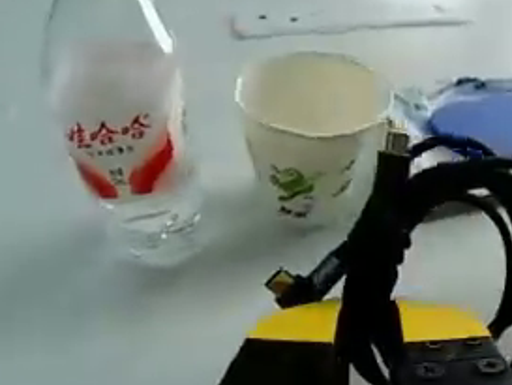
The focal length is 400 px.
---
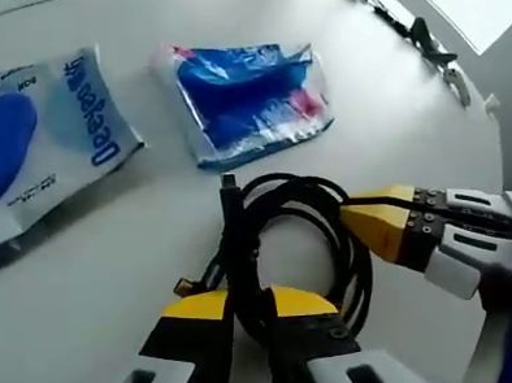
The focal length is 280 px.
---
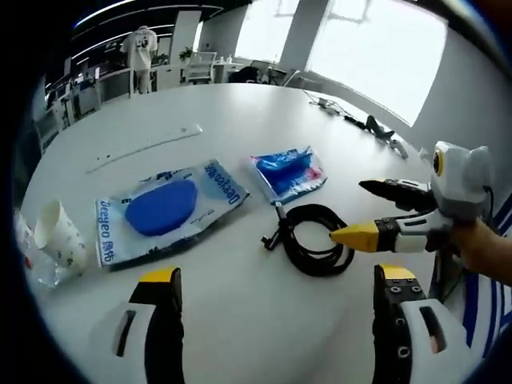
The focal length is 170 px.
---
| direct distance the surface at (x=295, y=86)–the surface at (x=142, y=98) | 1810 millimetres |
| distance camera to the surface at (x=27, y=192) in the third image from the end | 251 millimetres |
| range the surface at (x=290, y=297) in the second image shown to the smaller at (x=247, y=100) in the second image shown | 146 millimetres |
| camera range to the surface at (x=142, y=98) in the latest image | 494 millimetres |
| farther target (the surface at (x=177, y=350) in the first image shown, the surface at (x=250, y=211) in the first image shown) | the surface at (x=250, y=211) in the first image shown |
